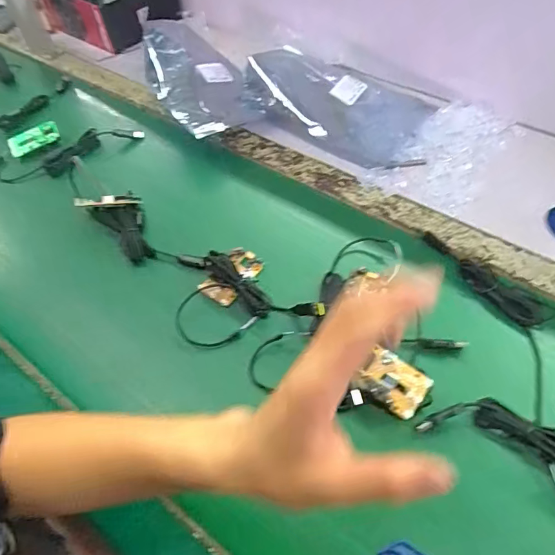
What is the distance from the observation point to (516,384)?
0.448 meters

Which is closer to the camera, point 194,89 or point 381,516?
point 381,516

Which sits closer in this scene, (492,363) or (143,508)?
(143,508)

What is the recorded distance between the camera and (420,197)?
611 millimetres

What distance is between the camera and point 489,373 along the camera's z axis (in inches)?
18.05

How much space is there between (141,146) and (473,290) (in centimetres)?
56.4

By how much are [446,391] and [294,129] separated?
0.448 meters

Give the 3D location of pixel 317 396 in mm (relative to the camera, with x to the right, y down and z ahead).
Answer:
(21, 63, 239)

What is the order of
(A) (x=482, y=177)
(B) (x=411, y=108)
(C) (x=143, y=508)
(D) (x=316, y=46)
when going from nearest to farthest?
1. (C) (x=143, y=508)
2. (A) (x=482, y=177)
3. (B) (x=411, y=108)
4. (D) (x=316, y=46)

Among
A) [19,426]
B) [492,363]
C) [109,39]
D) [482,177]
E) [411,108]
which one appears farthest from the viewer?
[109,39]

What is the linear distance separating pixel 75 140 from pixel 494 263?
0.679 metres

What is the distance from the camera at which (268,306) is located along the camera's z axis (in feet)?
1.707

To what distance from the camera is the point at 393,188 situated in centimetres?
62.6

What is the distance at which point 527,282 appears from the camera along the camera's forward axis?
1.693 ft

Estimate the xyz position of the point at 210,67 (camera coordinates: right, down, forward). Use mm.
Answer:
(-113, -352, 756)

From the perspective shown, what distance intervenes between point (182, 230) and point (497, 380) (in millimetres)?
445

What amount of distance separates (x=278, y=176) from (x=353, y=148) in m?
0.118

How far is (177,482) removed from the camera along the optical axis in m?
0.296

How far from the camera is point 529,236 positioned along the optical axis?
1.830ft

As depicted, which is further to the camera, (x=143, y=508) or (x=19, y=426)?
(x=143, y=508)

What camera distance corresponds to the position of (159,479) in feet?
0.993

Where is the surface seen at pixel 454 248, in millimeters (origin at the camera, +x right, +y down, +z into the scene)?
(219, -36, 558)

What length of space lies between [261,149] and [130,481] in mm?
531
